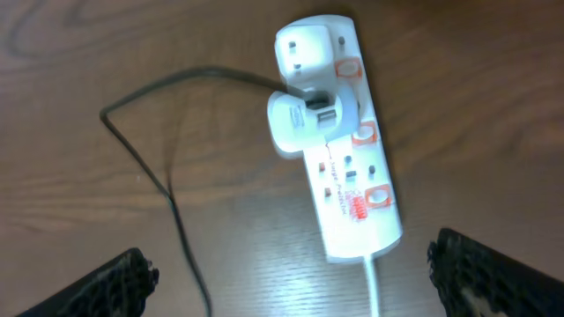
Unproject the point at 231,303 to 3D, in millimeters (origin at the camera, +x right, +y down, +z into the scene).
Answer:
(-52, 159, 309)

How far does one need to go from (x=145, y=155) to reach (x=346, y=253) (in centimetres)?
23.8

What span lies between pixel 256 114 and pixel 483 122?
196 millimetres

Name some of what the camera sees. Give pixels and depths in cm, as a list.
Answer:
- white adapter (308,124): 21.1 cm
- socket (348,172): 23.5 cm

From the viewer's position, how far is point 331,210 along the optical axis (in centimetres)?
24.5

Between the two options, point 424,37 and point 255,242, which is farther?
point 255,242

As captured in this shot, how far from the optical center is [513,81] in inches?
8.76

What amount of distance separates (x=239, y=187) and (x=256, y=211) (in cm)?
3.1

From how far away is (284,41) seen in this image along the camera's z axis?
23.9 cm

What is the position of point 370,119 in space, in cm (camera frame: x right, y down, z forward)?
(7.5, -3.1, 23.5)

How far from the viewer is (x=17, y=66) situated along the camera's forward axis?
36.2 centimetres

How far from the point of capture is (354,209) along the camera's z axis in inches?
9.34

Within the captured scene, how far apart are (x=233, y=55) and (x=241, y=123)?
2.68 inches

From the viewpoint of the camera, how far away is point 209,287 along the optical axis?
0.314 m

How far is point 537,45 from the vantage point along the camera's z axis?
217mm

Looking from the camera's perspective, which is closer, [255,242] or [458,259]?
[458,259]

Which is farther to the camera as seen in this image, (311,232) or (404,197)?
(311,232)

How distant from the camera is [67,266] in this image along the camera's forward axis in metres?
0.371
